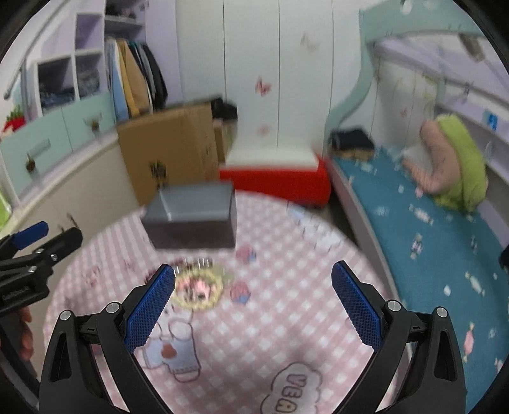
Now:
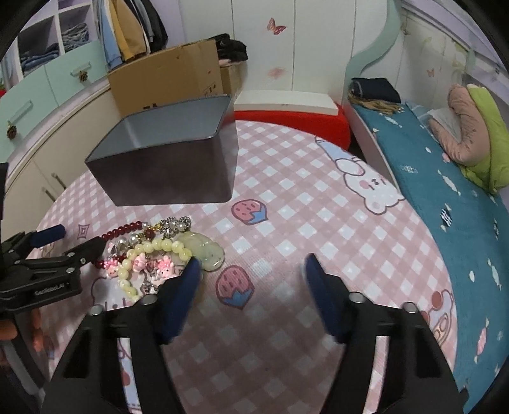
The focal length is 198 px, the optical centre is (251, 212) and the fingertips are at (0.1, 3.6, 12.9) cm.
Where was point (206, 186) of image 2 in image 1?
[221, 240]
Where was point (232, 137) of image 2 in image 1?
[234, 209]
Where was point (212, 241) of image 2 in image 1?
[226, 270]
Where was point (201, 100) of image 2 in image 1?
[214, 186]
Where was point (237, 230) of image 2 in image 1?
[240, 264]
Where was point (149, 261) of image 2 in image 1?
[191, 281]
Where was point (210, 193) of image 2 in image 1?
[223, 245]
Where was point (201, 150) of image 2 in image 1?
[221, 222]
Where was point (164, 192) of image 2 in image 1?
[192, 243]
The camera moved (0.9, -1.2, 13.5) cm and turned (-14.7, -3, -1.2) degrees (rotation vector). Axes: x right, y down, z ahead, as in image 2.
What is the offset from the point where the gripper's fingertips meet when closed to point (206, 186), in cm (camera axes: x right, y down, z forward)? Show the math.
Match in image 1: (221, 240)
Lens distortion: small
Without the rotation = (221, 240) rotated by (14.7, 3, 1.2) degrees = (232, 188)
Shift in x = 232 - 206 = 26 px
Pixels from centre = 232 - 251 = -19 px
Depth = (focal length * move right - pixels from centre * move ahead) / shift = (198 * 0.9 - (-19) * 13.5) / 26 = (178.2 - (-256.5)) / 26 = 434.7 / 26 = 16.7 cm
Right of the camera = (x - centre x) * depth / focal length = (206 - 251) * 16.7 / 198 = -3.8 cm
Down from the camera = (y - centre y) * depth / focal length = (186 - 212) * 16.7 / 198 = -2.2 cm
From the fingertips = (right, down, depth) - fingertips = (-3.8, -2.2, 16.7) - (0.1, 3.6, 12.9) = (-3.9, -5.8, 3.8) cm
Would the fingertips close on that exact spot? no
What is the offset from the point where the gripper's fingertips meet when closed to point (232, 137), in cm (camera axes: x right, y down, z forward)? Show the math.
Match in image 1: (234, 209)
Lens distortion: too large to triangulate
Depth: about 19.0 cm
Right of the camera: about -1.9 cm
Down from the camera: about -7.6 cm
From the fingertips = (right, down, depth) - fingertips = (-1.9, -7.6, 19.0) - (0.1, 3.6, 12.9) = (-2.0, -11.2, 6.1) cm
Would the fingertips close on that exact spot? no
